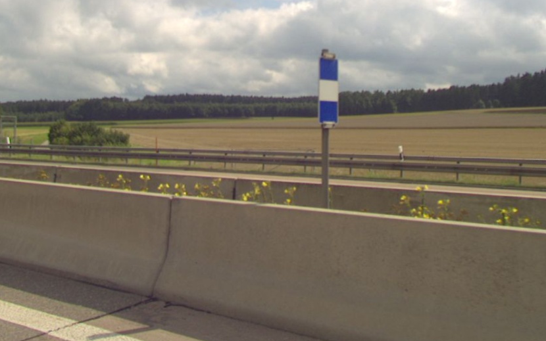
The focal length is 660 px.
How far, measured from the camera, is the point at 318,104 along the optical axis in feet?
18.1

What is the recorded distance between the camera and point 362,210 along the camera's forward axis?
7.06 meters

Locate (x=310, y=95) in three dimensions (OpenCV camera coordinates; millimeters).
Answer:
(313, -613, 5519)

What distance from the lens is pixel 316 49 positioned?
216 inches

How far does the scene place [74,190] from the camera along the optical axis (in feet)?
29.3

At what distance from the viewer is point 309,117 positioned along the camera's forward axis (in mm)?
5522

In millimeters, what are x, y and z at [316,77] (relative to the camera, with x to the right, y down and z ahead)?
(362, -760, 5467)

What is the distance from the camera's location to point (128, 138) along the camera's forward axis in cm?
6898

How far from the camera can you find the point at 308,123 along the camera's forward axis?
5526mm

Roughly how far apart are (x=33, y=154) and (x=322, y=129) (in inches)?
1294

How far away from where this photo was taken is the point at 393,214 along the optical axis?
686 cm

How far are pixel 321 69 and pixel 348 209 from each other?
79.8 inches

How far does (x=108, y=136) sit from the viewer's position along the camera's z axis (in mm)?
70044

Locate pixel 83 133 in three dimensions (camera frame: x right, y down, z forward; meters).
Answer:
(-22.02, -4.19, 74.58)
